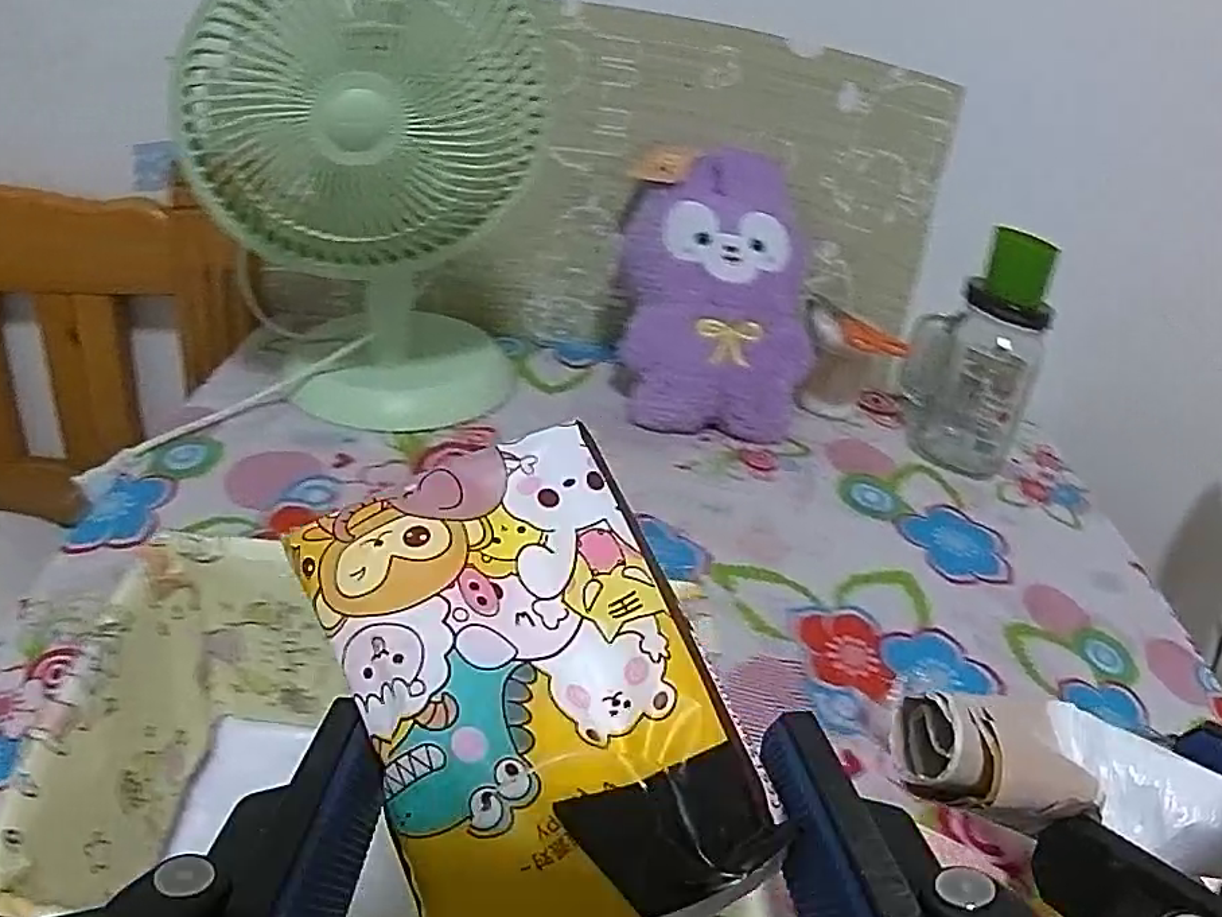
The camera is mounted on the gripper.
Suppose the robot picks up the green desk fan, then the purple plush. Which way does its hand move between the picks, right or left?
Right.
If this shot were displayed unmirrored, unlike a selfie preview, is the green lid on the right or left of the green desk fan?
Right.
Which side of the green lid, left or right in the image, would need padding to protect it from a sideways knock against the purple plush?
Left.
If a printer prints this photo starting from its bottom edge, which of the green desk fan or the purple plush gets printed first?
The purple plush.
